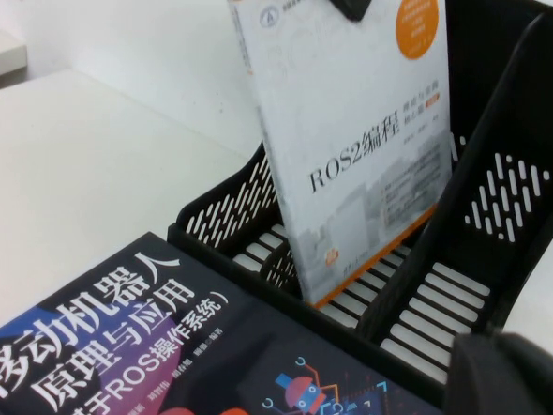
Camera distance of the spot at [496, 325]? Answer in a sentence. The distance between the camera and the spot at [496, 325] comes out to 47.0 cm.
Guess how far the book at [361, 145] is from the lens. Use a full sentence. From the viewpoint of this photo, the book at [361, 145] is 43.8 cm away.
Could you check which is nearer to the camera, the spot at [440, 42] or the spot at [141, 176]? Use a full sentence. Measured from the camera, the closer of the spot at [440, 42] and the spot at [141, 176] is the spot at [440, 42].
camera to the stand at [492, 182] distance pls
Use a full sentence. Seen from the camera, the stand at [492, 182] lies at a depth of 55.1 cm.
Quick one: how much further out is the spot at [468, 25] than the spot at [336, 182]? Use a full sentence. The distance from the camera to the spot at [468, 25] exceeds that to the spot at [336, 182] by 8.0 cm.
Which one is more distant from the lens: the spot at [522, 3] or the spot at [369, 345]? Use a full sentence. Between the spot at [369, 345] and the spot at [522, 3], the one that lies farther from the camera is the spot at [522, 3].
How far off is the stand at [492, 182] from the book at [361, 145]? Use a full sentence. The Euclidean distance from the book at [361, 145] to the stand at [492, 182] measures 18.2 cm.
